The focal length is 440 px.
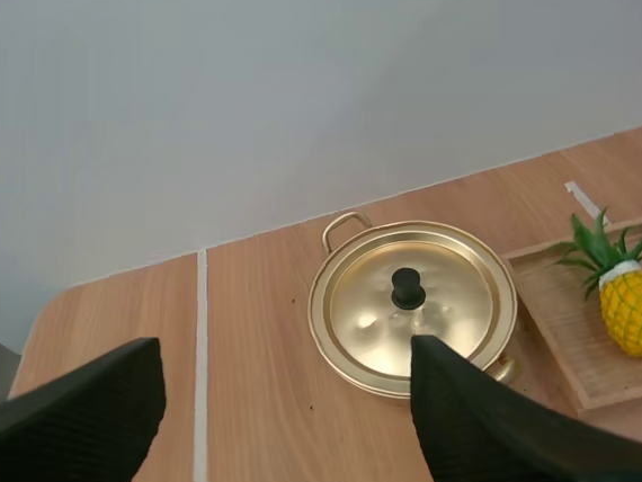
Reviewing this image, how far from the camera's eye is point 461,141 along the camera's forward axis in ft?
1.68

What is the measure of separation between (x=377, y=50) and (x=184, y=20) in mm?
176

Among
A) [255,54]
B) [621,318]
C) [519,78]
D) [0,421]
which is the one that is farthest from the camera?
[519,78]

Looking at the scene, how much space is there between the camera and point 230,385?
0.43 metres

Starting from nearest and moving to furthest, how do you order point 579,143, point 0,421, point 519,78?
point 0,421 → point 519,78 → point 579,143

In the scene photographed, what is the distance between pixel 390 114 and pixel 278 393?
0.31 m

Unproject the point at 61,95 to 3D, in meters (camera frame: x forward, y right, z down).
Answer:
(0.399, -0.235, -0.132)

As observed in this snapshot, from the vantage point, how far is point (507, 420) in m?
0.07

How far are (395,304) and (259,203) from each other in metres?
0.24

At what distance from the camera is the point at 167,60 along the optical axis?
0.39m

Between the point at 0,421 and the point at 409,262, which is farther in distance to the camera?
the point at 409,262

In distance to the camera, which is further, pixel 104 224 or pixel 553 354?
pixel 104 224

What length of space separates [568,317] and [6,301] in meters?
0.66

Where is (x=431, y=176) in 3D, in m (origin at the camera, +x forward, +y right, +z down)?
(0.545, 0.138, -0.081)

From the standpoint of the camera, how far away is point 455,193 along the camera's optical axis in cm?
53.5

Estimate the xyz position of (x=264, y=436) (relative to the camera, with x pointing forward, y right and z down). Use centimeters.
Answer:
(39.1, -5.1, 17.4)

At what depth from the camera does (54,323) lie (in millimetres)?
538

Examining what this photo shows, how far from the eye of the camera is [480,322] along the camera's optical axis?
33.9cm

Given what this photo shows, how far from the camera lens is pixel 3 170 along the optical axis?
44.3 cm

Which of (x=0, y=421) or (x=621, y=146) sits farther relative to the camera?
(x=621, y=146)

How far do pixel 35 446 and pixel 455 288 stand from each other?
331 millimetres

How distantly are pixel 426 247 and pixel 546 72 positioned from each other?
0.811ft

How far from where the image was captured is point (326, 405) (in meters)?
0.40
